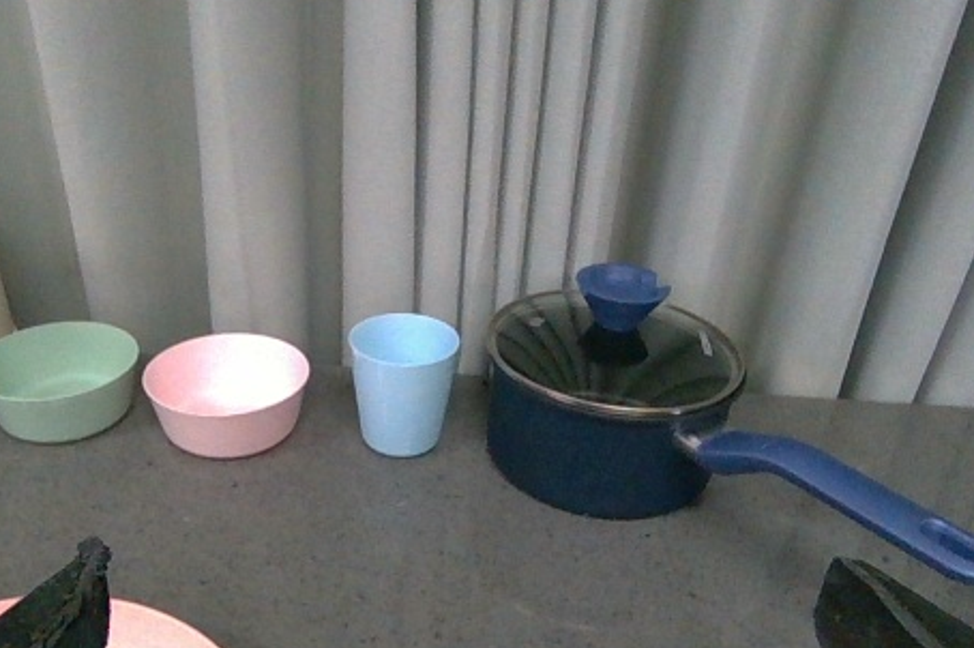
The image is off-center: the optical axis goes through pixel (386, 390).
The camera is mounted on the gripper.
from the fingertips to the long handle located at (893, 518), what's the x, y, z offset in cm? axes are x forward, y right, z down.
(31.6, 24.1, 4.0)
